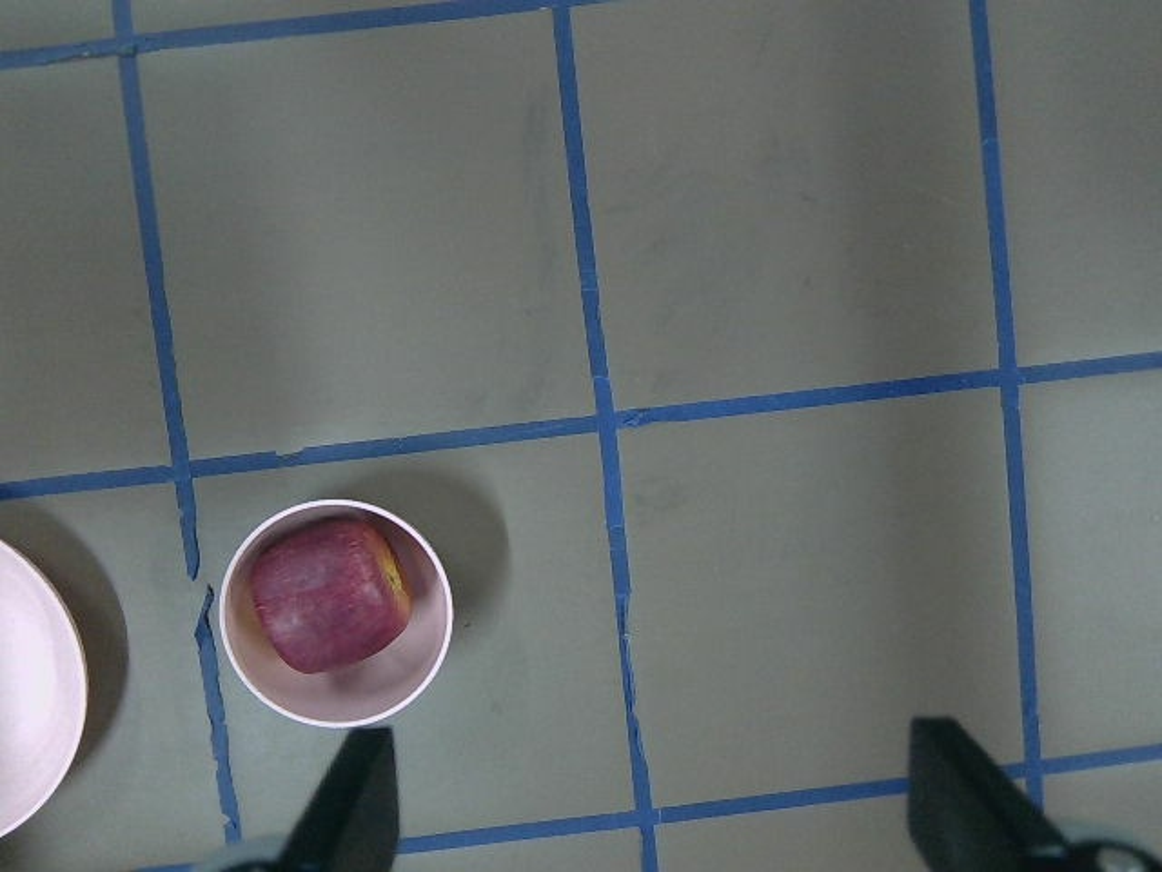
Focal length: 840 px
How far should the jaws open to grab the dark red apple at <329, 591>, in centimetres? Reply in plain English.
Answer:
The true width of the dark red apple at <329, 591> is 7.3 centimetres.
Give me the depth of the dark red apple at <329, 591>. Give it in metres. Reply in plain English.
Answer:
The range from the camera to the dark red apple at <329, 591> is 0.428 metres.
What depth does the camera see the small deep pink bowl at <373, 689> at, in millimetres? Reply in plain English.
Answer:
Looking through the camera, the small deep pink bowl at <373, 689> is about 467 millimetres away.
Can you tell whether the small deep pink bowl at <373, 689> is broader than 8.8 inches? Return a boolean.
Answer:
false
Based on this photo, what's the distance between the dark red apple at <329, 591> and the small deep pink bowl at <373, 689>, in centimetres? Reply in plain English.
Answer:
As the crow flies, the dark red apple at <329, 591> to the small deep pink bowl at <373, 689> is 7.4 centimetres.
